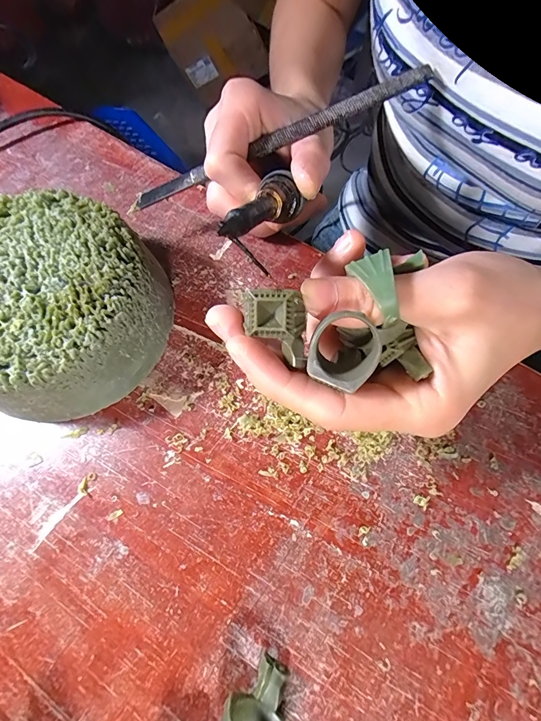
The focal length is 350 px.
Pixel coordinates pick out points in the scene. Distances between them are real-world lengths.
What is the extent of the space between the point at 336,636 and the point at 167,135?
5.369ft

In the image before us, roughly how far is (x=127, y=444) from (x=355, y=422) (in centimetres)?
11.1

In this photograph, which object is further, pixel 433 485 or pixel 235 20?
pixel 235 20

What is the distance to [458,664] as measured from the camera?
5.30 inches

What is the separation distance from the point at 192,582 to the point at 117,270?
13.7 centimetres

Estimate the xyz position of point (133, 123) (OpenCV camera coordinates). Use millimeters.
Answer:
(-272, -468, 699)

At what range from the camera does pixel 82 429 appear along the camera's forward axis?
0.566 feet

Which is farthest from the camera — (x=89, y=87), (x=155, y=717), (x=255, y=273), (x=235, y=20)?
(x=89, y=87)

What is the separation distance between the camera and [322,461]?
0.536 feet

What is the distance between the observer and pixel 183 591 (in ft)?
0.48

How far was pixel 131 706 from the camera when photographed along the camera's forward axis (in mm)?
132

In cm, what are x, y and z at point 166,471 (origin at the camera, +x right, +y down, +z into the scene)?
(-4.8, 5.2, 16.4)

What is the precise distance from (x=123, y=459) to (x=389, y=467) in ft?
0.41

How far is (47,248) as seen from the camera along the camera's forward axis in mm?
158

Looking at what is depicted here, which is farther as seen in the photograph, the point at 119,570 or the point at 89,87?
the point at 89,87

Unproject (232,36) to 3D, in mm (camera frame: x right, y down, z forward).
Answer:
(-123, -1045, 1138)

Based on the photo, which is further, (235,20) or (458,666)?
(235,20)

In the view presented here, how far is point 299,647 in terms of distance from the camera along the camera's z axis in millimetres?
138

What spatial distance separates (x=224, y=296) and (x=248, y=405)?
0.07 m

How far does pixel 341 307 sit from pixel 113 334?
9.7 centimetres

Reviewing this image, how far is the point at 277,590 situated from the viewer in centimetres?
14.5

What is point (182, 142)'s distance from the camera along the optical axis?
4.538ft

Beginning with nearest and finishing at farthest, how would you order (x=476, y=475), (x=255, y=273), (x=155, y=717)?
(x=155, y=717) → (x=476, y=475) → (x=255, y=273)
